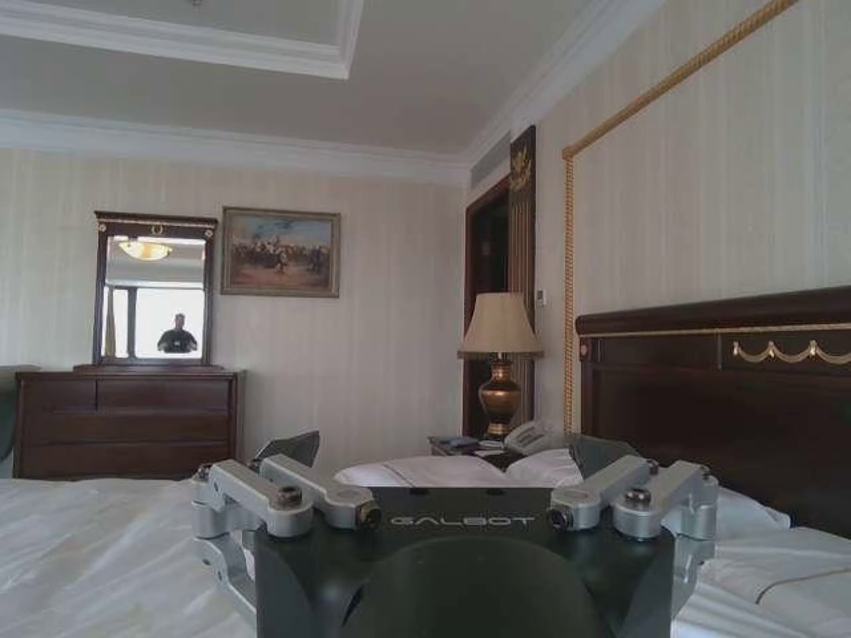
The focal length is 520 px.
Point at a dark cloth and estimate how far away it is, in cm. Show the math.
Location: (173, 342)
Opposite edges: (158, 341), (194, 341)
Size in pixels = 194 − 158 = 36 px
Actual size ≈ 22.4 cm
Distance = focal length × actual size / size in pixels = 520 × 22.4 / 36 = 323.6 cm
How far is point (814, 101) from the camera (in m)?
1.260
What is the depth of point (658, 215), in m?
1.797
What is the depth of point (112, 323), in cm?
329.7
